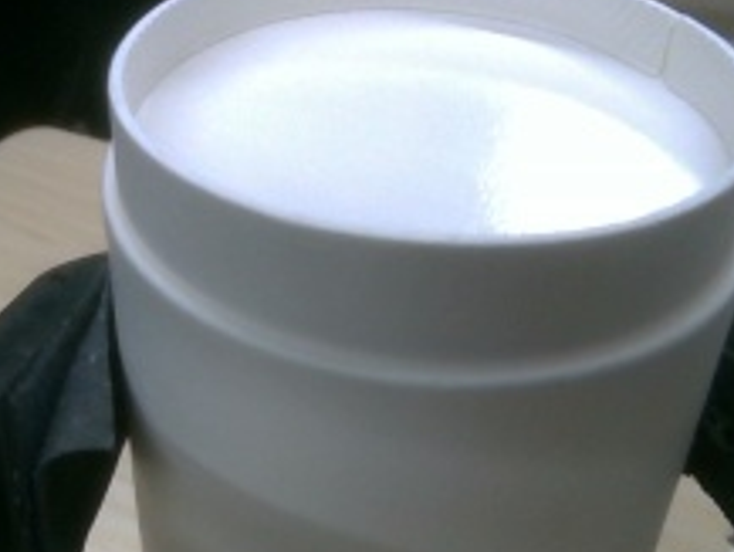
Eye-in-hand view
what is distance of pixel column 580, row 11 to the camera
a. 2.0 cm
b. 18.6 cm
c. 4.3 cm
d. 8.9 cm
d. 8.9 cm
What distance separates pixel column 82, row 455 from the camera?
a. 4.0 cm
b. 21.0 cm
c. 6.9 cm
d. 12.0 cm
c. 6.9 cm
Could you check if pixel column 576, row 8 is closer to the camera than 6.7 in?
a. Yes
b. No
a. Yes
